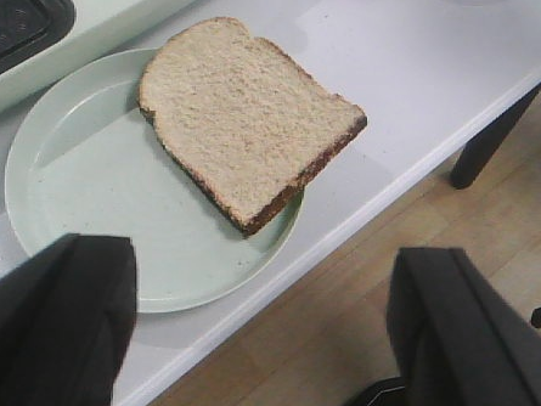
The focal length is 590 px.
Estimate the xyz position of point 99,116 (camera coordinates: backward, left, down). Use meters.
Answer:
(-0.401, 0.116, -0.059)

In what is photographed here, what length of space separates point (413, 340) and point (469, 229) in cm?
127.8

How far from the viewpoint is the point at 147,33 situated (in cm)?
44.1

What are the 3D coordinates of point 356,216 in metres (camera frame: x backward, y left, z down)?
(-0.399, -0.057, 0.009)

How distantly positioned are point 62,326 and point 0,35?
12.78 inches

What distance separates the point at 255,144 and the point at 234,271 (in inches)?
3.25

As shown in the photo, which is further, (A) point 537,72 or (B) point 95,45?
(A) point 537,72

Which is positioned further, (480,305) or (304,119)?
(304,119)

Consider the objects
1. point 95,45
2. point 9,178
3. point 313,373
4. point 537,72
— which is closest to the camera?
point 9,178

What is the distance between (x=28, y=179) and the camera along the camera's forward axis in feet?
1.200

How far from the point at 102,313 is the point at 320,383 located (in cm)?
107.7

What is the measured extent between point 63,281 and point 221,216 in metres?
0.287

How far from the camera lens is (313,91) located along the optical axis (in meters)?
0.392

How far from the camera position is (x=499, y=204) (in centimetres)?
134.7

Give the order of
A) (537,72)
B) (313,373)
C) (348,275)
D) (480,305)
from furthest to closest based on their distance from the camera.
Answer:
(348,275) → (313,373) → (537,72) → (480,305)

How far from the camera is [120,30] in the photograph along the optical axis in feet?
1.286

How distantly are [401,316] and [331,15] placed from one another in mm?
399

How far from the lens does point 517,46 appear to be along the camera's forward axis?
47.0 centimetres

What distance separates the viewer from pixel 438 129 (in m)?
0.430

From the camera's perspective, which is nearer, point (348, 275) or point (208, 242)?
point (208, 242)

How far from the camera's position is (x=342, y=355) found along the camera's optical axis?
1.145m

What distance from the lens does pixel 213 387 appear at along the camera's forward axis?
1.094 m

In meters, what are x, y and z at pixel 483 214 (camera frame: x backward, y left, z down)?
(-1.332, -0.470, 0.024)
